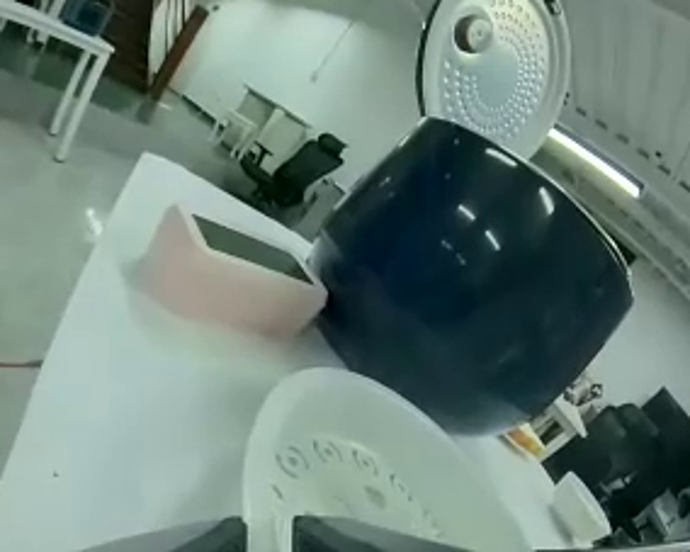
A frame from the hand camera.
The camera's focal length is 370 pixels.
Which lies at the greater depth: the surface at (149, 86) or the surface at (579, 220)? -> surface at (149, 86)
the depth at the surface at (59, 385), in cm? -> 11.5
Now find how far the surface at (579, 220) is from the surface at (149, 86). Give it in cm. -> 504.8
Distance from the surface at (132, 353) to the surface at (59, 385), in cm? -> 4.5
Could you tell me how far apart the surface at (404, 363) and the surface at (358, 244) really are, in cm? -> 9.8
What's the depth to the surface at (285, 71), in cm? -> 439.4
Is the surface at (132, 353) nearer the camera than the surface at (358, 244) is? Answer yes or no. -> yes
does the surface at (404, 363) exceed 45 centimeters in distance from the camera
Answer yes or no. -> no
